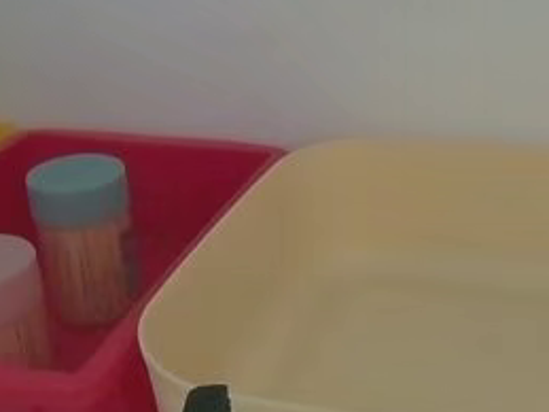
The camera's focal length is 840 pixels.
Estimate how far the point at (x=427, y=35) lies from the point at (x=448, y=81) in the physical scene. Answer in centimetres. A rough figure will do. Write numbers in words.
three centimetres
Length of the straight line joining the point at (x=522, y=90) and the point at (x=217, y=258)? Answer in centimetres. A rough figure will do. Write numbers in words.
twenty-one centimetres
Estimate the real-world distance between the point at (x=98, y=296) and the point at (x=189, y=353). Answer in centimetres. A rough figure will do. Write numbers in words.
ten centimetres
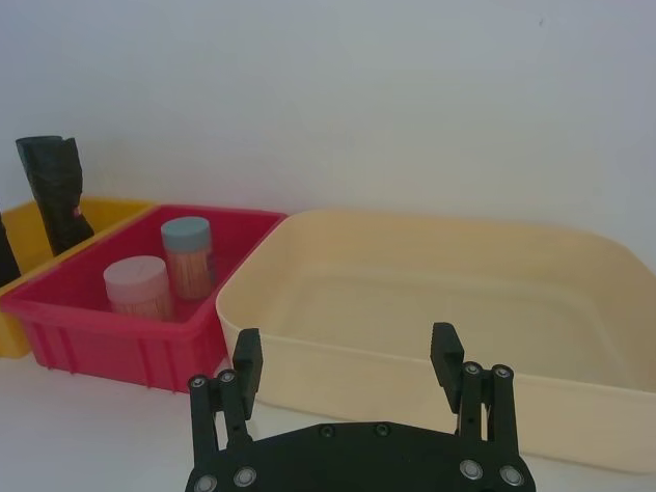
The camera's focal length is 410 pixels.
Estimate how far the point at (x=623, y=197) lies from the point at (x=199, y=258) in the physical scene. Answer in centimetres. A rough figure will do. Write numbers in words.
forty-six centimetres
Length of the straight line joining the point at (x=300, y=312) and the point at (x=284, y=54)? Answer in centimetres. A rough figure will do. Write numbers in words.
twenty-nine centimetres
Estimate the real-world distance between the point at (x=160, y=125) and the point at (x=520, y=224). Answer in centimetres. A rough figure will do. Write numbers in words.
forty-seven centimetres
